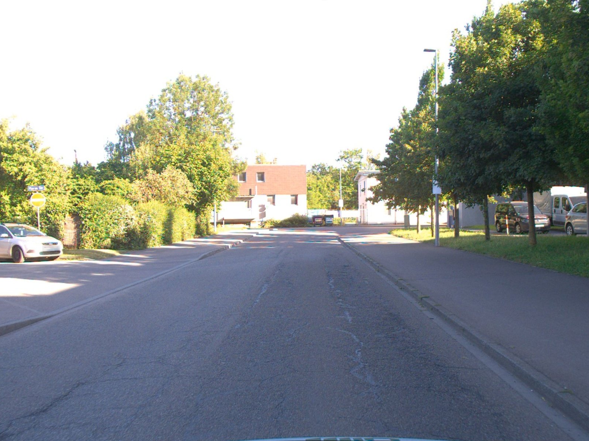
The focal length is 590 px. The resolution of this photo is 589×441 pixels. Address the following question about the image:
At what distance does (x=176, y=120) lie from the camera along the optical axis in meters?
58.5

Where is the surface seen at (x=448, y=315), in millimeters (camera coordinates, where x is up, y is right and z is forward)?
(-1396, 2362, 9034)

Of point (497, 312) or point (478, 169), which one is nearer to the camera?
point (497, 312)

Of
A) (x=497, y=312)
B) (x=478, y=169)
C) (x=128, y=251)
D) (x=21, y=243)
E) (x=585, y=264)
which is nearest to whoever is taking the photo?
(x=497, y=312)

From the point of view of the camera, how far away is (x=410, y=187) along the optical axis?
2903 cm

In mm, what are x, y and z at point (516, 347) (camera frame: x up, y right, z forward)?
(-1382, 2524, 6665)

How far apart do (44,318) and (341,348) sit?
18.9 ft

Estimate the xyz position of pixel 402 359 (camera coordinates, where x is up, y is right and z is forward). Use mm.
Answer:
(-1477, 1197, 6561)

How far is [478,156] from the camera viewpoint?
1814cm

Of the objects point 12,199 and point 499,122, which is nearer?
point 499,122

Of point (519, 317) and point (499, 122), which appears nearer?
point (519, 317)

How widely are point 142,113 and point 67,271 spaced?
49.0 m

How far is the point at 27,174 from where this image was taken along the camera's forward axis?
1104 inches

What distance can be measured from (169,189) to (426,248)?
17042 millimetres

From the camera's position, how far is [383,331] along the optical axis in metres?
8.24

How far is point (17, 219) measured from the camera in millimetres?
28647

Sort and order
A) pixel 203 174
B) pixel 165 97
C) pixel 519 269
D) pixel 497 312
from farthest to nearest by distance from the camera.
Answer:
pixel 165 97 → pixel 203 174 → pixel 519 269 → pixel 497 312

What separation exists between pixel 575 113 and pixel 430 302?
6600mm

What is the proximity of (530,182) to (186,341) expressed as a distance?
587 inches

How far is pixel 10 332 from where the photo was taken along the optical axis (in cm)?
892

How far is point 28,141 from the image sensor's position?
28373 mm

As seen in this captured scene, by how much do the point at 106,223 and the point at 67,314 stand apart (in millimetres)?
17838

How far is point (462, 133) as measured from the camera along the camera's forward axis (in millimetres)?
17448
